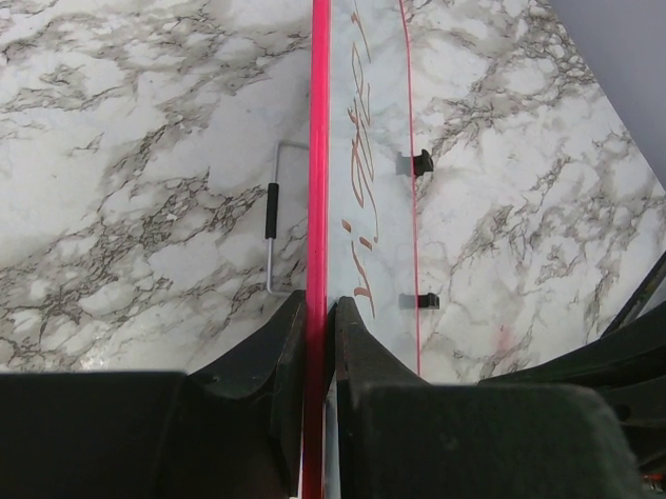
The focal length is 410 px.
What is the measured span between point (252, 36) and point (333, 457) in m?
0.422

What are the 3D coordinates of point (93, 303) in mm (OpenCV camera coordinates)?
(-188, 43, 322)

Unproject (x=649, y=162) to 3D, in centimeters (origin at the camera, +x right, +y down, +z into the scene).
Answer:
(50.3, -13.8, 64.5)

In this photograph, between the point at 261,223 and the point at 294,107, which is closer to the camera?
the point at 261,223

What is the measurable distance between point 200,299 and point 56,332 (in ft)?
0.351

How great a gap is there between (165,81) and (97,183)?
0.115 metres

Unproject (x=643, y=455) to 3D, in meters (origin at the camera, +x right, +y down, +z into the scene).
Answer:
(0.154, 0.102, 0.199)

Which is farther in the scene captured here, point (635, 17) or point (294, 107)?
point (635, 17)

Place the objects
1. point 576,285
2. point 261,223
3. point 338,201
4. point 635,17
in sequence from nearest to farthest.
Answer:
point 338,201, point 261,223, point 576,285, point 635,17

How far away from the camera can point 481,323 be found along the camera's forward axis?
456 millimetres

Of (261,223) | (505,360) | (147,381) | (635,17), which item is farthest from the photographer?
(635,17)

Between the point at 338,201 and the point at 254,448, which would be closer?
the point at 254,448

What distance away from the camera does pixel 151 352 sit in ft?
1.084

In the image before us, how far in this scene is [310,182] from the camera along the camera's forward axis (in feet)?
0.450

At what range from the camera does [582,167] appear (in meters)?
0.575

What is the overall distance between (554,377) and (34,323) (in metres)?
0.355

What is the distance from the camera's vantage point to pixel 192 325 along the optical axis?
346mm

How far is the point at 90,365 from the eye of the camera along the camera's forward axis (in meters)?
0.313

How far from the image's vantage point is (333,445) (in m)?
0.115

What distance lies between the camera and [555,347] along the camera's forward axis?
0.490 m

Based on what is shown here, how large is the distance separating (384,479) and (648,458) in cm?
24.0

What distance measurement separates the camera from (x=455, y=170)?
0.487 m

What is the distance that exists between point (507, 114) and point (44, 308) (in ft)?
1.804
